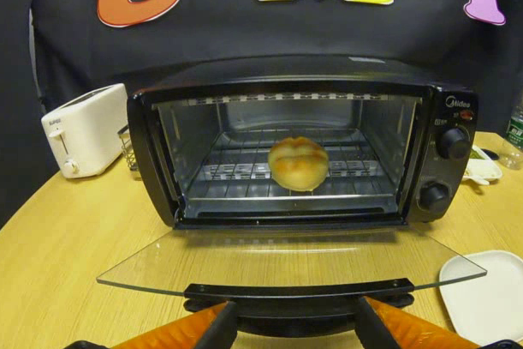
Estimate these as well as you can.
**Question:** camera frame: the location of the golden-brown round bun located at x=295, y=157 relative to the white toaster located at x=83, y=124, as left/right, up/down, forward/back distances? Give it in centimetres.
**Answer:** Right 39 centimeters, down 9 centimeters, back 8 centimeters.

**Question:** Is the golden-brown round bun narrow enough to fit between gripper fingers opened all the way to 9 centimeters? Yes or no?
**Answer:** Yes.

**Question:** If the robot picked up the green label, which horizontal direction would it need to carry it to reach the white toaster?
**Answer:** Left.

